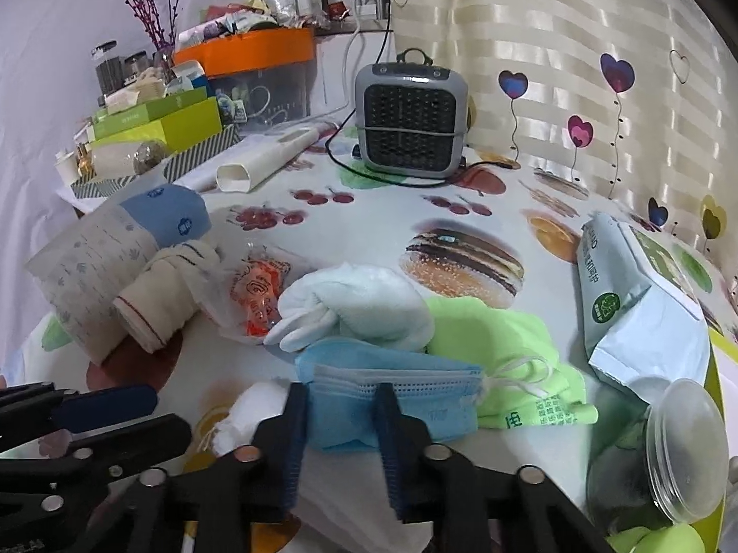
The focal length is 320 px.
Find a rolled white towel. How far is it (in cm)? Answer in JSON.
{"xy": [366, 303], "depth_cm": 14.2}
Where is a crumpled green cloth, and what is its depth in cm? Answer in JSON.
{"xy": [510, 344], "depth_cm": 16.5}
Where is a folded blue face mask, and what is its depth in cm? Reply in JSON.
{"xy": [412, 406], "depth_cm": 12.1}
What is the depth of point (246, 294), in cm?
17.9
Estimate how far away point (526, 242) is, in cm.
24.1
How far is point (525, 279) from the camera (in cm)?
20.8
